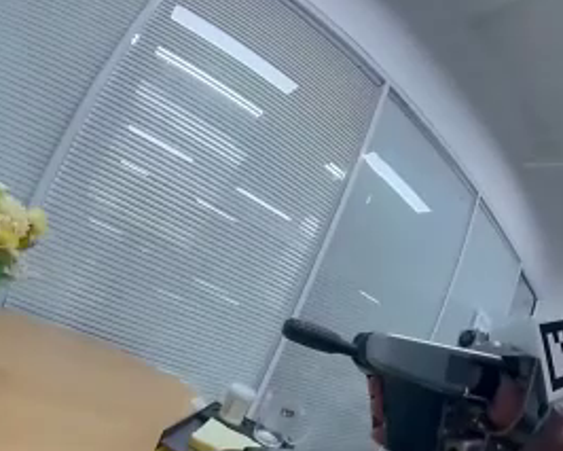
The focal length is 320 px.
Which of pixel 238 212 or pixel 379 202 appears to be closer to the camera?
pixel 238 212

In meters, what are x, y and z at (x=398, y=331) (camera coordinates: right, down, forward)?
(0.699, 0.596, 1.769)

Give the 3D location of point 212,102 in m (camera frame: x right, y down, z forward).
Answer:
(-0.256, -0.484, 1.217)

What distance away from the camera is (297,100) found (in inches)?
55.86

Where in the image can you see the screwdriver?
[320, 341]

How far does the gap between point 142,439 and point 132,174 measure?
87.0 centimetres

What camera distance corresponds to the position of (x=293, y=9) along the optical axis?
143.1 centimetres

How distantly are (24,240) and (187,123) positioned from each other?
87.5 cm

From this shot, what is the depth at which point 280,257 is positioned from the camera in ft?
4.453

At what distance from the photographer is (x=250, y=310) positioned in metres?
1.281

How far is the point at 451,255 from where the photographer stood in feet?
6.720

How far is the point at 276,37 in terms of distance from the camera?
4.524 feet

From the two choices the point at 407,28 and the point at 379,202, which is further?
the point at 407,28

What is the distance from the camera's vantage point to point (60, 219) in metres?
0.918

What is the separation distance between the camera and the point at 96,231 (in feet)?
3.215

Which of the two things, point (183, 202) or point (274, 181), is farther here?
point (274, 181)

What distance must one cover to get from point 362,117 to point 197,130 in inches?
33.71

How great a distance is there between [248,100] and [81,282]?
95.3 centimetres
